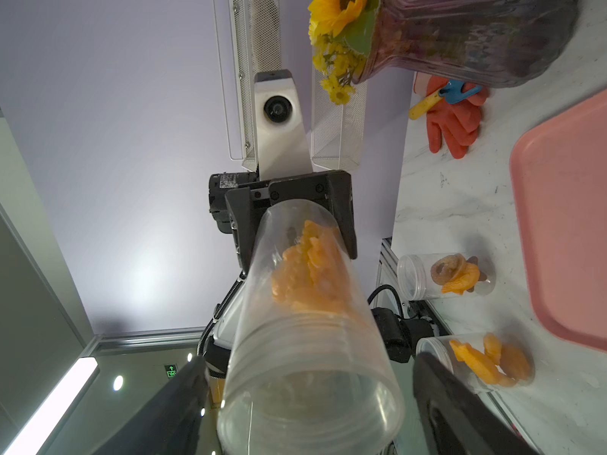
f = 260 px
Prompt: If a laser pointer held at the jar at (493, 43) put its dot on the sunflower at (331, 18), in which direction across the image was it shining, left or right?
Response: left

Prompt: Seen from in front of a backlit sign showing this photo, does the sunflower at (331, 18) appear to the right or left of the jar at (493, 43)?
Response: left

